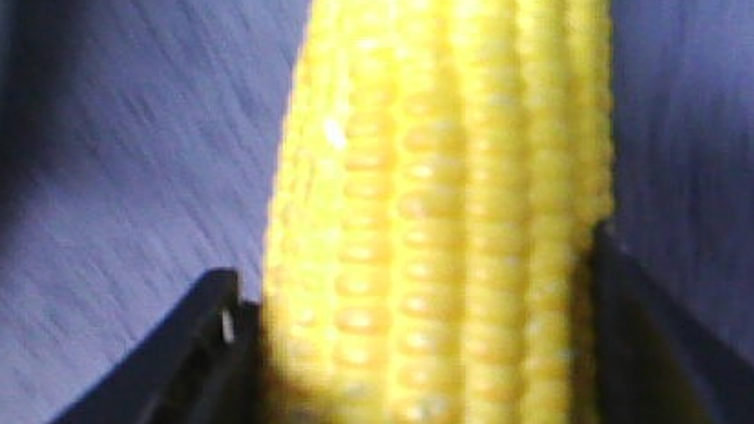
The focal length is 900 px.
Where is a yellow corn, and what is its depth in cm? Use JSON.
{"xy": [429, 408], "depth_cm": 8.7}
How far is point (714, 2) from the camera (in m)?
0.211
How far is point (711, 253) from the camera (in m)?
0.195
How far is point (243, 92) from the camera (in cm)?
22.6
